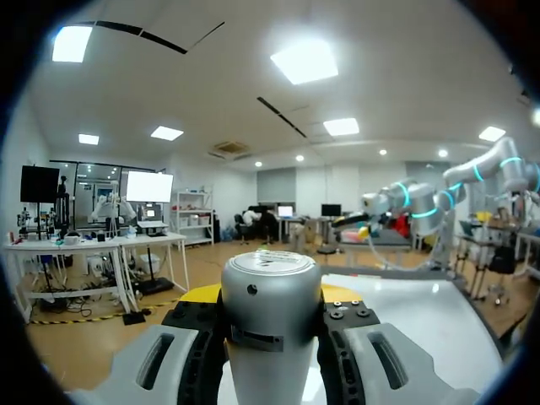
(1) So how far is the point at (194, 197) from the point at (381, 108)? Answer in feet.
Solution: 16.6 feet
(2) From the camera's point of view, which is nearer: the point at (178, 94) or the point at (373, 145)?
Solution: The point at (178, 94)
(3) If I'm looking through this camera, how far away is the point at (403, 118)? Answer in feet.
Solution: 7.3 feet
(4) Please determine how far apart the point at (373, 145) and the point at (403, 118) are. Answer in feet.
Solution: 4.1 feet
(5) For the point at (312, 290) and the point at (194, 197), which is farther from the camera?
Solution: The point at (194, 197)
(6) For this image, determine the depth of the point at (381, 108). Answer in feet.
Solution: 7.0 feet
